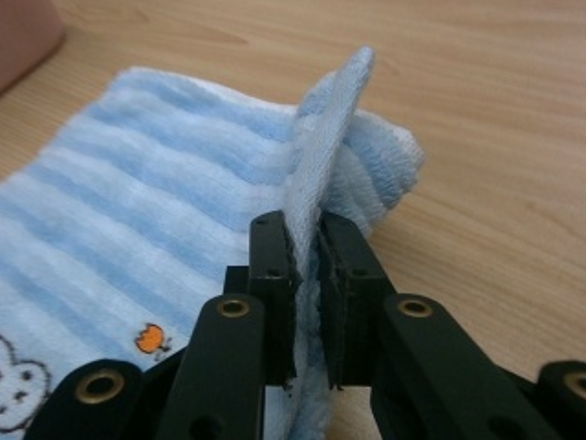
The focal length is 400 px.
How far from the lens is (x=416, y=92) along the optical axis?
18.7cm

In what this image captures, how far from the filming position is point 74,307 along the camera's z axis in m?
0.121

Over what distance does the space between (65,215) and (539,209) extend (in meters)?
0.171

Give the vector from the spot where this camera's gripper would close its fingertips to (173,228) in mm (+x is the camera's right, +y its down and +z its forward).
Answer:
(-42, -4, 23)

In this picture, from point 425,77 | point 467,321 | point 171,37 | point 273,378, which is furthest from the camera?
point 171,37

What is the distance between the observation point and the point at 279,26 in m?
0.223

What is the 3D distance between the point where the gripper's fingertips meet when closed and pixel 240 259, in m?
0.019

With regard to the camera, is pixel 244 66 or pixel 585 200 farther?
pixel 244 66

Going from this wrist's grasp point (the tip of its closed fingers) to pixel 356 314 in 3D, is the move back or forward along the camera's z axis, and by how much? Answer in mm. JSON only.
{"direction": "back", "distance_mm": 38}

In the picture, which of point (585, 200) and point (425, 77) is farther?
point (425, 77)

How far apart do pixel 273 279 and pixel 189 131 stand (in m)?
0.100

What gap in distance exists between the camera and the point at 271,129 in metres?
0.149

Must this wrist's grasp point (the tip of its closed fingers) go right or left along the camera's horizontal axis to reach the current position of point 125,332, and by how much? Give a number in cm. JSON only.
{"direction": "left", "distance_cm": 5.2}

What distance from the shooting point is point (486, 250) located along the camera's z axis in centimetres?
14.1

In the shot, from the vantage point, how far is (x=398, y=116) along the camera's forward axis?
0.179 m

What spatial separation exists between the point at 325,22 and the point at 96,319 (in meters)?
0.191

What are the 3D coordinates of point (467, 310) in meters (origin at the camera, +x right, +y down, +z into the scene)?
(0.055, 0.029, 0.130)

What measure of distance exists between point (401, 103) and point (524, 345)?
0.361 ft

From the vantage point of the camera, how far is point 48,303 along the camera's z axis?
4.77 inches

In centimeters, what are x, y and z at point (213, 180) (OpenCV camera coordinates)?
(-3.0, -1.4, 14.5)

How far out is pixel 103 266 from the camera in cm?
12.8

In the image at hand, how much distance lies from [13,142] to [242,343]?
7.49 inches

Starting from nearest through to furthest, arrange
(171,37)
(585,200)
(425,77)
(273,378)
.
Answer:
1. (273,378)
2. (585,200)
3. (425,77)
4. (171,37)

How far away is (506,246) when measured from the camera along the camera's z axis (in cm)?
14.2

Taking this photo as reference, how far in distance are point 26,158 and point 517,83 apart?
0.230 metres

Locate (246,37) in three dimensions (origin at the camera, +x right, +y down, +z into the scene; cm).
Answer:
(-2.6, -10.2, 22.0)

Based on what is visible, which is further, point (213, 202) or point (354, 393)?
point (213, 202)
